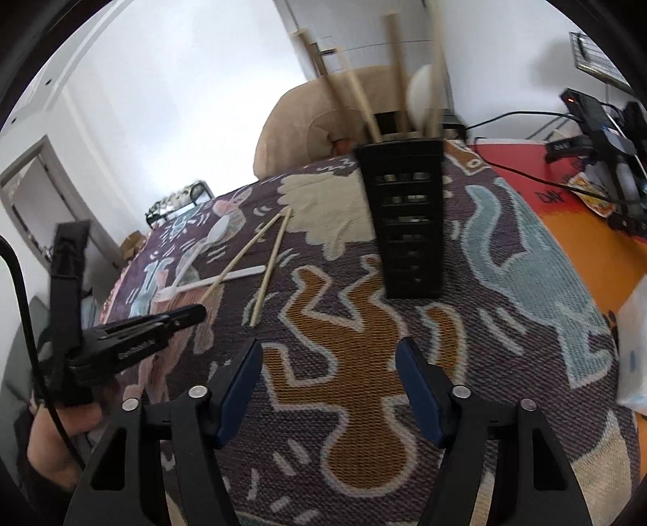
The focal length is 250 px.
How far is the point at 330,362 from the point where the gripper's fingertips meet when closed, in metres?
0.051

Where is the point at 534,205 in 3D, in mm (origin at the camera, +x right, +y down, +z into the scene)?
(246, -87, 210)

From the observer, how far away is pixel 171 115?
1.252m

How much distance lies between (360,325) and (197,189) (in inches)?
75.20

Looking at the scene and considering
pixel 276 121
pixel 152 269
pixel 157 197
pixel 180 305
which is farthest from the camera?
pixel 157 197

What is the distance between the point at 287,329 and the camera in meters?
0.204

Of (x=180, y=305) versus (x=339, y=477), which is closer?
(x=339, y=477)

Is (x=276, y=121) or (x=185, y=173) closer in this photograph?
(x=276, y=121)

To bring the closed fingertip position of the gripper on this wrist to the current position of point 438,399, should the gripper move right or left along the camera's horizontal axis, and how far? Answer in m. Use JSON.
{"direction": "right", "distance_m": 0.035}

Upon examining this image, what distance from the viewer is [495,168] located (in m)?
0.271

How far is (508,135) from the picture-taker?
2.455ft

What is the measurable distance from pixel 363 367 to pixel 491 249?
0.506ft

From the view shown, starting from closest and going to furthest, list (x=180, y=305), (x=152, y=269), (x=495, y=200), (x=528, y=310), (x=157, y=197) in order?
1. (x=528, y=310)
2. (x=495, y=200)
3. (x=180, y=305)
4. (x=152, y=269)
5. (x=157, y=197)

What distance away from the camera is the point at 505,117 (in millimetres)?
702

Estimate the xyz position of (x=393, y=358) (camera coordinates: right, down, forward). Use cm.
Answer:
(4.5, 5.5, 16.1)

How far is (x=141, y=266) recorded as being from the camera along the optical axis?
40.8 cm

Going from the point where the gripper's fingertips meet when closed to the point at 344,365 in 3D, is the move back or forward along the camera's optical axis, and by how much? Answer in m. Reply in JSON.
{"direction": "forward", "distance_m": 0.039}

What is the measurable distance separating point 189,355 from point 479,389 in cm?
25.3

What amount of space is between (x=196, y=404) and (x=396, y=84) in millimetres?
637

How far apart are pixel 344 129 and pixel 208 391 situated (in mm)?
644

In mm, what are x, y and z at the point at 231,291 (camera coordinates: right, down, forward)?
(-106, 14, 261)

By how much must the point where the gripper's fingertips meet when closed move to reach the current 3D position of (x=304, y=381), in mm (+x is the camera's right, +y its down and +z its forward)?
(-18, 38, 39)

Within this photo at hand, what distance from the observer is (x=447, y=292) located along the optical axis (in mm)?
180

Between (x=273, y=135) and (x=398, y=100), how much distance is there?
0.347 meters

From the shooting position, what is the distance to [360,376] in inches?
6.30

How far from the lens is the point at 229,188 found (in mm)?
1773

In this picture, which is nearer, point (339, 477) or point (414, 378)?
point (414, 378)
